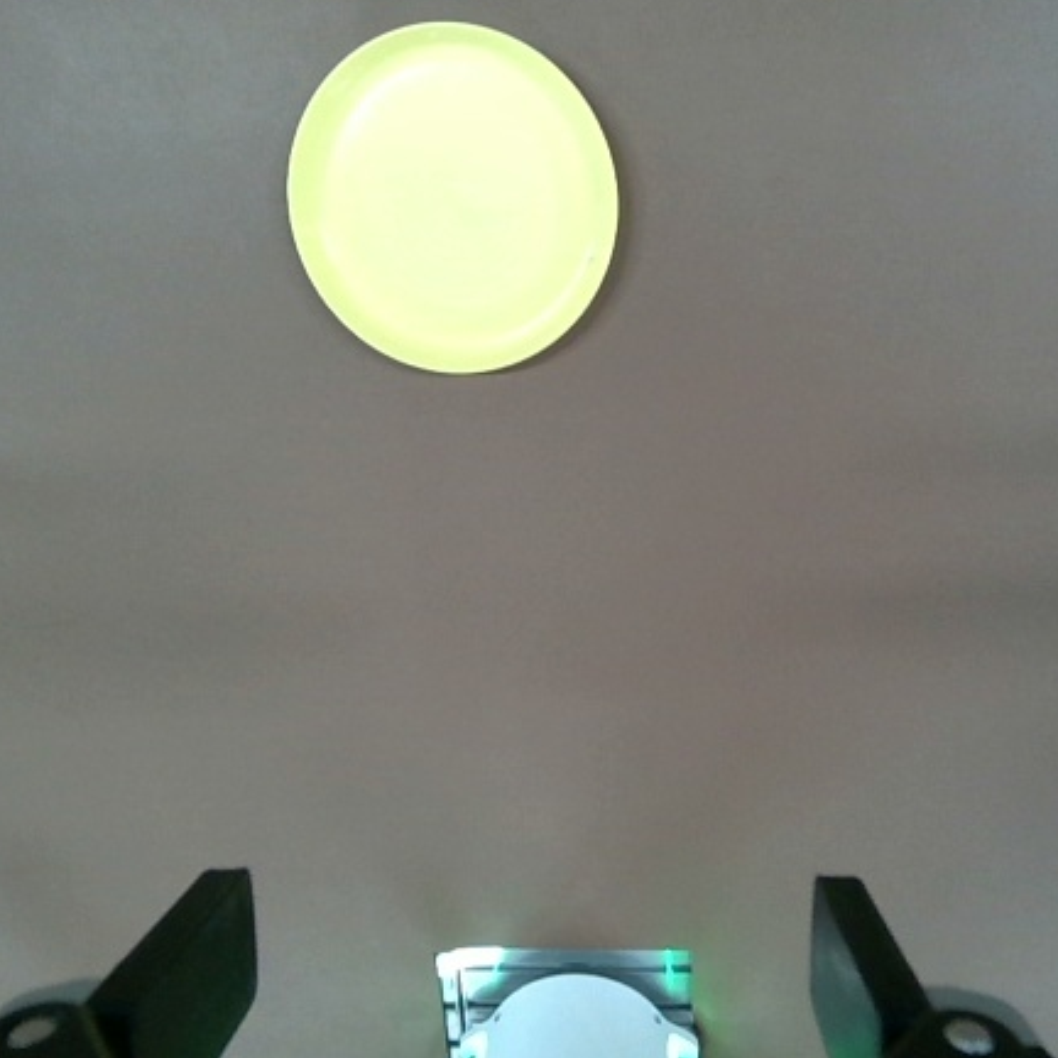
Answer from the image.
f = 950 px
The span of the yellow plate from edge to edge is 18.3 centimetres.
